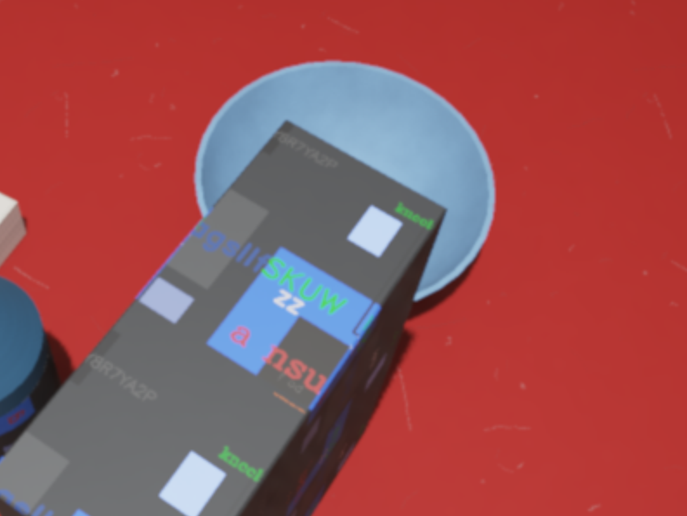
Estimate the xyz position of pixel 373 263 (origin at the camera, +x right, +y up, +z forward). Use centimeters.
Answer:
(1.0, -0.2, 32.7)

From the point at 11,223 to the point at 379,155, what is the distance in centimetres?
21.4

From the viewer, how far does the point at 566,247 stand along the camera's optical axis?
595 mm

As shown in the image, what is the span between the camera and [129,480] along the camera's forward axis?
0.28m

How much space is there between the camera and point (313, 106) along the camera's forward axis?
592mm

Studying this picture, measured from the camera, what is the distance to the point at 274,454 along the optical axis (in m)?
0.29

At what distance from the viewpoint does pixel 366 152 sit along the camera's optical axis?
60.1 cm

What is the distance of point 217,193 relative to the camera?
0.55 meters

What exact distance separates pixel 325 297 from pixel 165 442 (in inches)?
2.64

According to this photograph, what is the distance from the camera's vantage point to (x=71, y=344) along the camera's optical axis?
1.733ft

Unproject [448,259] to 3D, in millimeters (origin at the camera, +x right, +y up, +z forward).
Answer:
(56, -1, 546)

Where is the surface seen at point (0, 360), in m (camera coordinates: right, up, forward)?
(-0.136, -0.041, 0.396)

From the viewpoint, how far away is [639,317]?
22.72 inches

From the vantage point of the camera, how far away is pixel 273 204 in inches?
13.13
